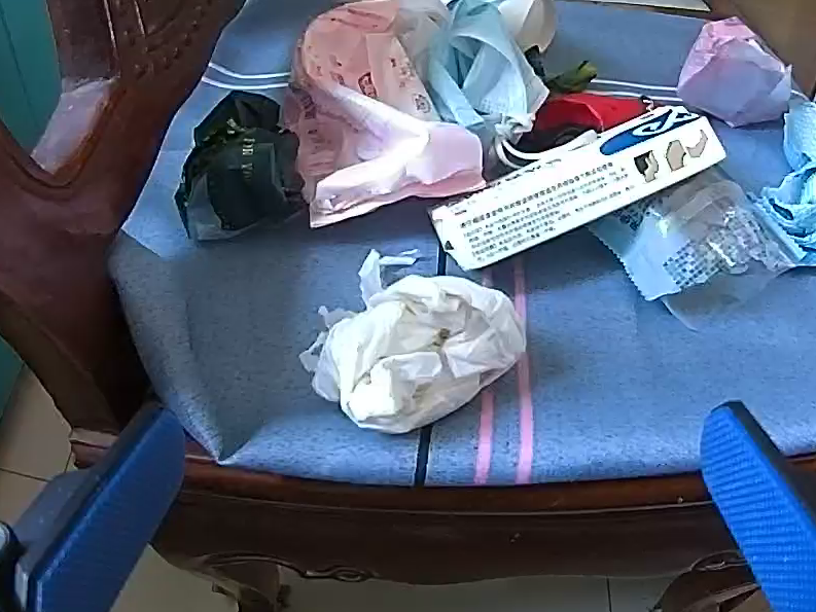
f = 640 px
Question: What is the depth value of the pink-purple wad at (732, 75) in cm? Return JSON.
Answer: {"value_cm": 34.9}

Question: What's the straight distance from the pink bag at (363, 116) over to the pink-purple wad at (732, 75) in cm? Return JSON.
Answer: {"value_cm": 22.7}

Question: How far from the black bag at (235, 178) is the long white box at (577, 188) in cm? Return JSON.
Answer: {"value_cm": 14.8}

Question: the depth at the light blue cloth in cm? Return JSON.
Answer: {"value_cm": 30.7}

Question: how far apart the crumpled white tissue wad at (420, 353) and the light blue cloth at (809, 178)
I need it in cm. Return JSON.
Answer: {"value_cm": 24.4}

